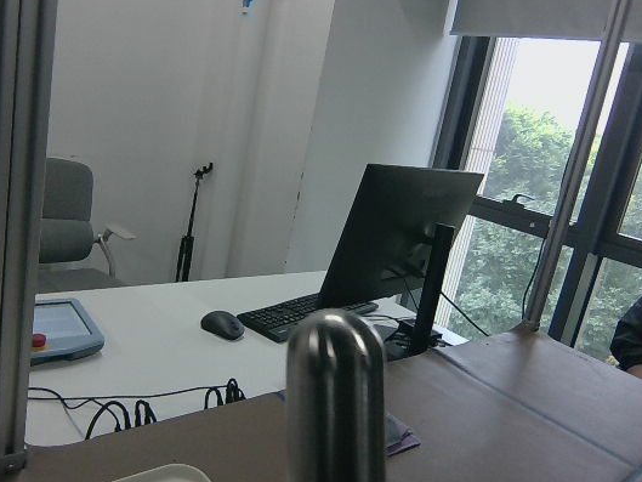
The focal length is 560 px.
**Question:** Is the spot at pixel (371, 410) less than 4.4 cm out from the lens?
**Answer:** No.

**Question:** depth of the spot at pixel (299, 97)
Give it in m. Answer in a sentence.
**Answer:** The distance between the lens and the spot at pixel (299, 97) is 2.457 m.

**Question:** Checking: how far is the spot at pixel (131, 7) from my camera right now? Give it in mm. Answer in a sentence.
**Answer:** The spot at pixel (131, 7) appears at a camera distance of 2406 mm.

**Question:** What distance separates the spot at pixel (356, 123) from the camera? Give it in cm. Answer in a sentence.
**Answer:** The camera is separated from the spot at pixel (356, 123) by 262.1 cm.

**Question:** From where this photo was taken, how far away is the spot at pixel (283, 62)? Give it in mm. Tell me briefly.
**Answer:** The spot at pixel (283, 62) sits 2496 mm from the camera.

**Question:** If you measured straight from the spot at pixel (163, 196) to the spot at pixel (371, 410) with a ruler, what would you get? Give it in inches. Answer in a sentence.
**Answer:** A string stretched from the spot at pixel (163, 196) to the spot at pixel (371, 410) would measure 110.5 in.

